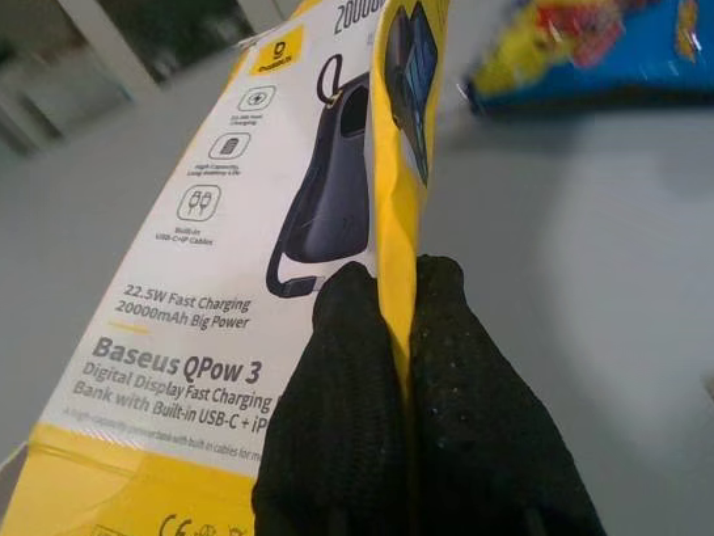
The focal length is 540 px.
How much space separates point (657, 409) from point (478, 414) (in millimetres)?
115

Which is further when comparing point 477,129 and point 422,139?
point 477,129

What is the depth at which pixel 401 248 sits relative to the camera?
0.080m

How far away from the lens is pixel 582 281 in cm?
19.1

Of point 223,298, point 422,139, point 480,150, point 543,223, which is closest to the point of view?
point 422,139

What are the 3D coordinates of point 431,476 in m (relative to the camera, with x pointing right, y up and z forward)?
(0.008, -0.024, 0.061)

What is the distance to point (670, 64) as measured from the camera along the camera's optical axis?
0.707 ft

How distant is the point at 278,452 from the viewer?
0.061m

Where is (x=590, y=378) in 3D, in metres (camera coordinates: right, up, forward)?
(0.070, -0.033, 0.164)

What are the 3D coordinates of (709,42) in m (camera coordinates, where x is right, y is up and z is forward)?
(0.138, 0.089, 0.210)

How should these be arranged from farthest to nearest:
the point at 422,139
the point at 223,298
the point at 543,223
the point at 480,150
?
the point at 480,150 > the point at 543,223 > the point at 223,298 > the point at 422,139

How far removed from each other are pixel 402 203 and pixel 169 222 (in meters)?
0.095

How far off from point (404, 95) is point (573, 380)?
0.108m

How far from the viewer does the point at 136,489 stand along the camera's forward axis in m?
0.111

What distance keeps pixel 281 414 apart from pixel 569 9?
263 mm

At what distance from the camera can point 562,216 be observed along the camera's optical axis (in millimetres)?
216

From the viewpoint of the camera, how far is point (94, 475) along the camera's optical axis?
117 millimetres

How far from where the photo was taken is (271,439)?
0.207ft

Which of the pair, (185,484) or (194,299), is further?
(194,299)

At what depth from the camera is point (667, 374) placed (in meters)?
0.156

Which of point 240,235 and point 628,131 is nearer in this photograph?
point 240,235

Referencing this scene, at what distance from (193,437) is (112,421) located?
0.078 ft

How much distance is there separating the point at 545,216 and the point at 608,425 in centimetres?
9.3
